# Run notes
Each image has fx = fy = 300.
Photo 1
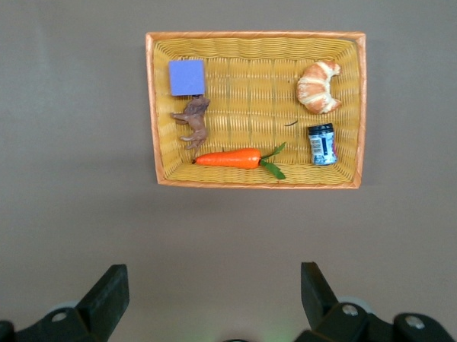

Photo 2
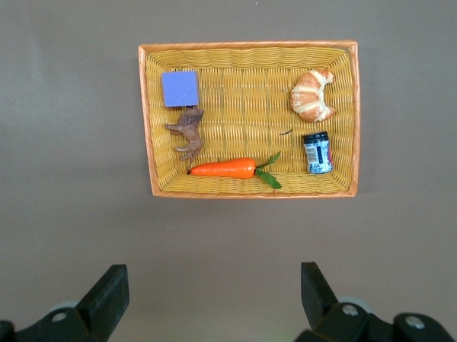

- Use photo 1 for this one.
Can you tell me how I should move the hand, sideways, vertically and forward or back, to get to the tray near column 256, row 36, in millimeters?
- 52 mm right / 234 mm up / 378 mm forward.
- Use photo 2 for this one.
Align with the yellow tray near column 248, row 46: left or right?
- Right.
